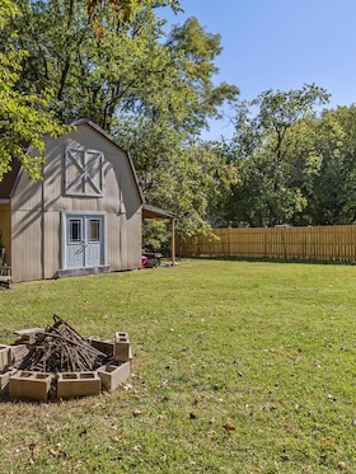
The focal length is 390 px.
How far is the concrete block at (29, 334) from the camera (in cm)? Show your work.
Endpoints: (13, 334), (44, 329)
True span ≈ 36.8 cm
Apparent span = √((44 - 13)² + (334 - 329)²) = 31 px
Distance from the camera = focal length · true span / apparent span = 390 · 36.8 / 31 = 463.0 cm
